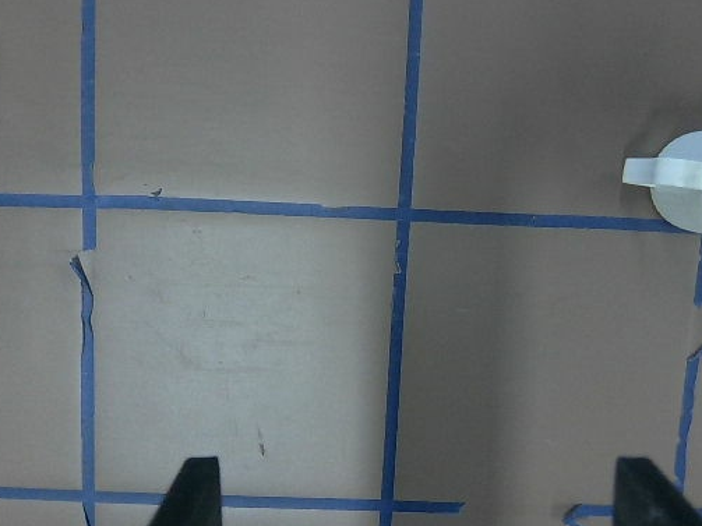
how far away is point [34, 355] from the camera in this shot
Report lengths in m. From the viewpoint of this photo, point [34, 355] is 0.512 m away.
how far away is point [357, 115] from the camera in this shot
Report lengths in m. From the viewpoint of this photo, point [357, 115] is 0.486 m away.
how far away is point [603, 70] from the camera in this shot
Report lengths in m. From the viewpoint of this photo, point [603, 70] is 0.484 m away.
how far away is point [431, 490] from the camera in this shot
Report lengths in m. From the viewpoint of this photo, point [431, 490] is 0.534 m away.
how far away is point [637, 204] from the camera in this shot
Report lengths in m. From the viewpoint of this photo, point [637, 204] is 0.501 m away.
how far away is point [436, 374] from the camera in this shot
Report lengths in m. From the viewpoint of this photo, point [436, 374] is 0.519 m away.
